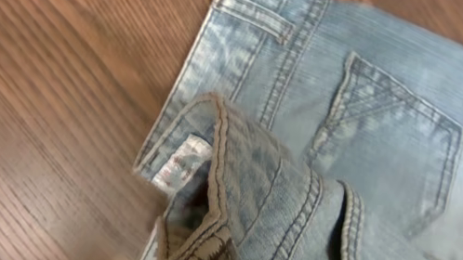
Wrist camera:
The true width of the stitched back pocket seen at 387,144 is 3 inches.
